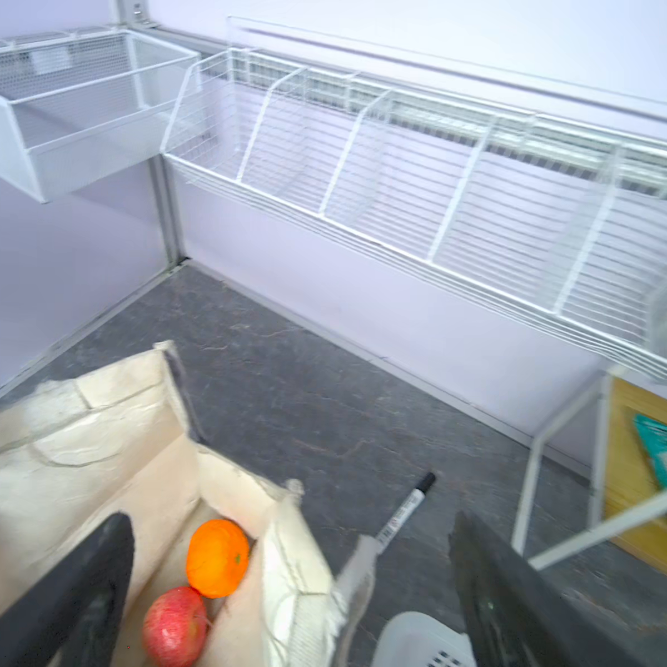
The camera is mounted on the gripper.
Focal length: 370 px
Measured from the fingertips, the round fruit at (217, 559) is 35.9 cm away.
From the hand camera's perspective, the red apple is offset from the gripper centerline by 30.5 cm down.
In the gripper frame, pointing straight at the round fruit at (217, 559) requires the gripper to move down.
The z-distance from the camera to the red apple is 35.1 cm.
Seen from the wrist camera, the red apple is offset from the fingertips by 10.6 cm to the left.
